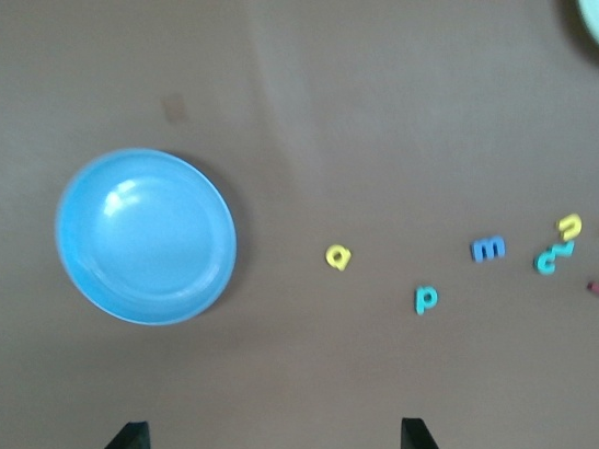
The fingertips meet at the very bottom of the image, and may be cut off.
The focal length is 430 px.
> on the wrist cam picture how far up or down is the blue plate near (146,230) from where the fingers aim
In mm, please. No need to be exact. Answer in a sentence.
Nudge it 76 millimeters up.
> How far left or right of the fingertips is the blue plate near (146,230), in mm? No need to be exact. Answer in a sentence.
It comes to 173 millimeters left.
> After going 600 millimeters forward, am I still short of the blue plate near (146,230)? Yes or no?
No.
